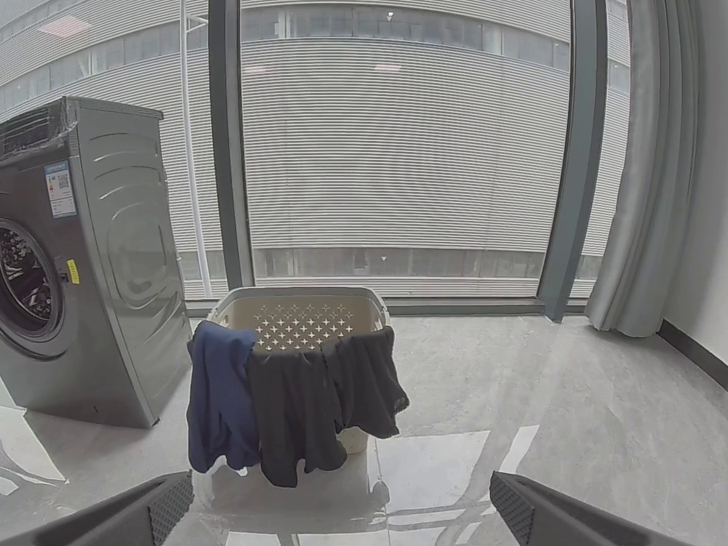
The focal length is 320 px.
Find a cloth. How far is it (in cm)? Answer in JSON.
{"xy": [362, 372], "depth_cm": 59.1}
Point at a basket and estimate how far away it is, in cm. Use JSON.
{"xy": [289, 316], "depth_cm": 84.0}
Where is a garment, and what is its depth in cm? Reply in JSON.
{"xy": [223, 428], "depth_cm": 63.1}
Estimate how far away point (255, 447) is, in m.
0.67
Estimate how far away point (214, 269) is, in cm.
139.7
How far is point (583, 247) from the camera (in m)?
1.32
